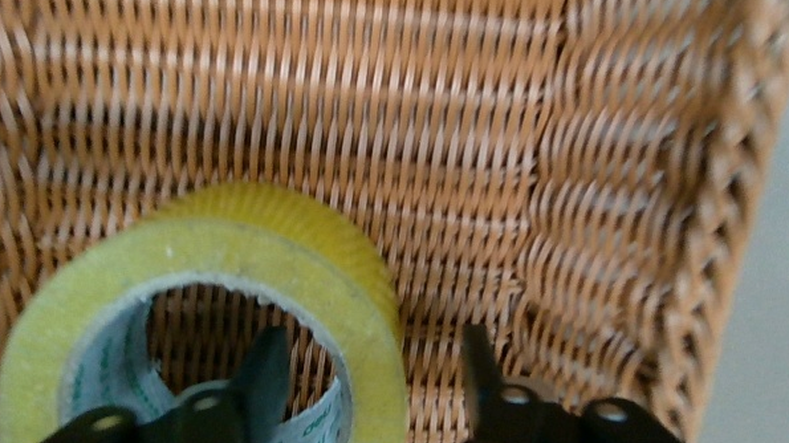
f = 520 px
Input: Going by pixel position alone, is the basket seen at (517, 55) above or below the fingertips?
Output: above
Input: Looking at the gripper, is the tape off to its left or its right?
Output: left
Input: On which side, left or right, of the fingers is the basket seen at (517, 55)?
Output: right
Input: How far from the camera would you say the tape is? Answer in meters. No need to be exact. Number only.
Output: 0.13
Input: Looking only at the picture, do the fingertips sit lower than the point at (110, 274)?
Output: yes
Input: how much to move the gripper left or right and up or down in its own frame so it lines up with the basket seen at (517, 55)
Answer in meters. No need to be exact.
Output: 0.05 to the right / 0.09 up
